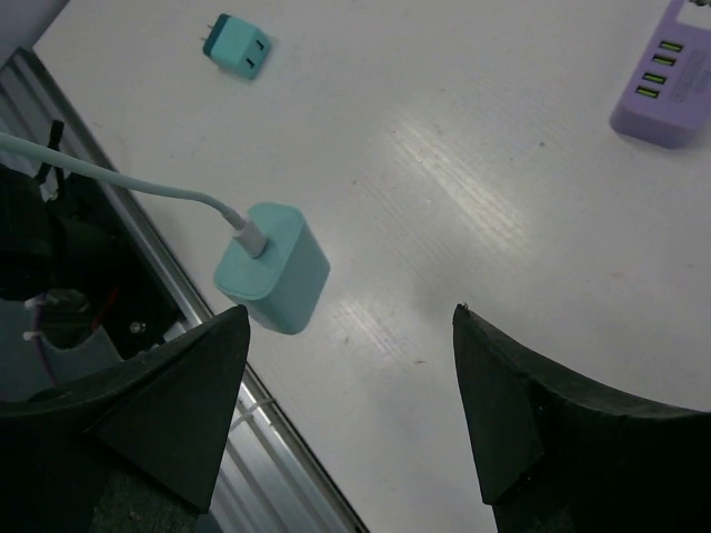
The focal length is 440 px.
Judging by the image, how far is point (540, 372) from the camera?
8.9cm

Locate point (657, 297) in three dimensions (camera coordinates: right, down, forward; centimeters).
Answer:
(18.8, 2.1, 27.7)

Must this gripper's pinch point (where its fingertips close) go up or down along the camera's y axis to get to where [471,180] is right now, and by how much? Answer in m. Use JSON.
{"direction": "up", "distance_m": 0.081}

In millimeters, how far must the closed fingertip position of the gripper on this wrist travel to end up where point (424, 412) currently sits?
193

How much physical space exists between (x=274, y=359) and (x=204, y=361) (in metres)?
0.254

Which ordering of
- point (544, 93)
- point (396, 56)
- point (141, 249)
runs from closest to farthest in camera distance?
point (544, 93) → point (396, 56) → point (141, 249)

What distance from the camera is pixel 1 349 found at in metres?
0.452

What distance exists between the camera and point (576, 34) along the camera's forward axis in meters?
0.314

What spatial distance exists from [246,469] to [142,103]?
0.364 meters

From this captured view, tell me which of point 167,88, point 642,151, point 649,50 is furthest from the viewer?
point 167,88

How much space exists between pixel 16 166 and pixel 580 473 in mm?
603

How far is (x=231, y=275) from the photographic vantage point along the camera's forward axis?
18.1cm

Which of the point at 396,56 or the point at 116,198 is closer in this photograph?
the point at 396,56

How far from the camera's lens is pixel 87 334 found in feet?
1.347

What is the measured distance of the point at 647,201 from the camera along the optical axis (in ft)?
0.939

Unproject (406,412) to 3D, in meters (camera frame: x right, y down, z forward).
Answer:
(0.030, 0.108, 0.318)

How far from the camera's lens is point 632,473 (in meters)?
0.053

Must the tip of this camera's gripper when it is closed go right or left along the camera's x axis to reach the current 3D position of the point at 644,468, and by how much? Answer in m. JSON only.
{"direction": "right", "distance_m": 0.038}

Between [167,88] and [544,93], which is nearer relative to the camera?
[544,93]

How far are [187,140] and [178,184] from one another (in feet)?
0.144

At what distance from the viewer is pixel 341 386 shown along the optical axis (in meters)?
0.336

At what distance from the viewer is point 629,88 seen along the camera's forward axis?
271 millimetres

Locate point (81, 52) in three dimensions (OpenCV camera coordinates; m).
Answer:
(-0.312, -0.234, 0.477)

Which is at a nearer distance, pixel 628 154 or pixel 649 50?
pixel 649 50

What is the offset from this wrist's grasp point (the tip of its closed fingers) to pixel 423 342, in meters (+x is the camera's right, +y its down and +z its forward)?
(0.049, 0.039, 0.171)

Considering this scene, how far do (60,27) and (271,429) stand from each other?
50.8 centimetres

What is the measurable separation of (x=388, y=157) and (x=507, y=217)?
0.341ft
